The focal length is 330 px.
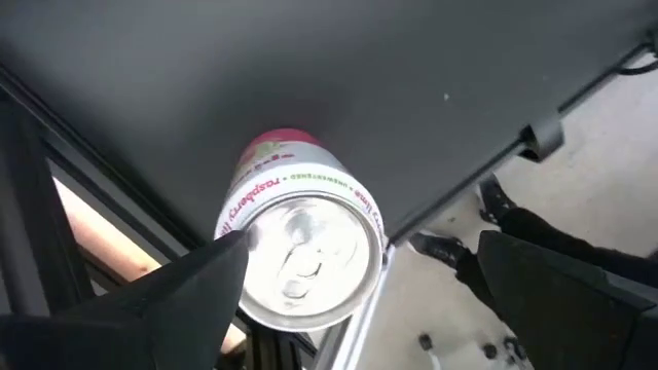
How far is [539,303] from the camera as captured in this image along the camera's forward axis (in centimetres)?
7.9

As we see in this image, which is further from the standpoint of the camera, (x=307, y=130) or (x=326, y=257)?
(x=307, y=130)

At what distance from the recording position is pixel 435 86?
240 millimetres

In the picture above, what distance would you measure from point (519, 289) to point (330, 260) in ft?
0.211

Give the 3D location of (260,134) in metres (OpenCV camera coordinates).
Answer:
(-0.048, -0.037, 0.226)

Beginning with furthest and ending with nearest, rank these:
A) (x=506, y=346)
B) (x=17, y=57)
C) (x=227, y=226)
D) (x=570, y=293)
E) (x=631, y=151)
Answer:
(x=506, y=346) > (x=631, y=151) > (x=17, y=57) > (x=227, y=226) > (x=570, y=293)

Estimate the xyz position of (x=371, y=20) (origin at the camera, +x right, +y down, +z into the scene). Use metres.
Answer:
(0.026, -0.109, 0.215)

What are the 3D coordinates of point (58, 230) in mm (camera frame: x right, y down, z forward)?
(-114, 18, 137)

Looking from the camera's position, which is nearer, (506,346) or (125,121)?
(125,121)

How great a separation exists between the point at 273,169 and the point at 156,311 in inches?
2.74

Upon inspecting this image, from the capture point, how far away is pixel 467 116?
0.832 ft

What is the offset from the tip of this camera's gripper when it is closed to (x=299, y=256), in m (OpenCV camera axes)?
(-0.022, 0.006, 0.013)

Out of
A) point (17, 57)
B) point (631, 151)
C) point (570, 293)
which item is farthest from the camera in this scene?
point (631, 151)

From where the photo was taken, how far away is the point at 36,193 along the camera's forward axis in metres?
0.142

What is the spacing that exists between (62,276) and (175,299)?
90 mm

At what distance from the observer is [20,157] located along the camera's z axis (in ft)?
0.488

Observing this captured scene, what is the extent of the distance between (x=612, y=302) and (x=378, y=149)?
19.5 centimetres

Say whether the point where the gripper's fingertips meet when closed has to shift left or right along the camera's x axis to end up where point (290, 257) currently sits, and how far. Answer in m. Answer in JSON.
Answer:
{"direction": "left", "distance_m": 0.025}

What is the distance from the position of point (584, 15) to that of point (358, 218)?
0.836 ft

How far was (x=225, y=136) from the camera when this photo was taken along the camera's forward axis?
22.2 centimetres

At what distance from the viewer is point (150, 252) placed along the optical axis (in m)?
0.221

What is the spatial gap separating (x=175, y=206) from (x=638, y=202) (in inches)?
74.36

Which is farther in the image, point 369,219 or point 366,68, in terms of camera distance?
point 366,68

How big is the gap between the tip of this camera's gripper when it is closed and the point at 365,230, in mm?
17

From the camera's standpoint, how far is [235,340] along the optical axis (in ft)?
0.858

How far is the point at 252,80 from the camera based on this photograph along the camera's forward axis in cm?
21.3

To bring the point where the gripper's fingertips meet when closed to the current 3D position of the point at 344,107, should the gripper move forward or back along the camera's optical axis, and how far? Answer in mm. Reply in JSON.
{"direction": "forward", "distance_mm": 122}
